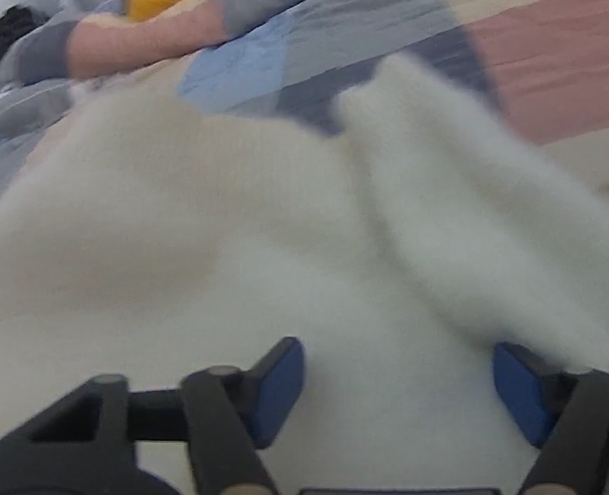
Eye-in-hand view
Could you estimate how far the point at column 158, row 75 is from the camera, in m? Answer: Depth: 0.645 metres.
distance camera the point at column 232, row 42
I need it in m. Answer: About 0.621 metres from the camera.
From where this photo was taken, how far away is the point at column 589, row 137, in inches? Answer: The point at column 589, row 137 sits about 9.3 inches away.
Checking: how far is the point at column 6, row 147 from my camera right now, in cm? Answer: I'd estimate 71.4 centimetres.
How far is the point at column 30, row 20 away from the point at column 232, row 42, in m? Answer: About 1.006 metres apart.
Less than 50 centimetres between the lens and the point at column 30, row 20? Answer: no
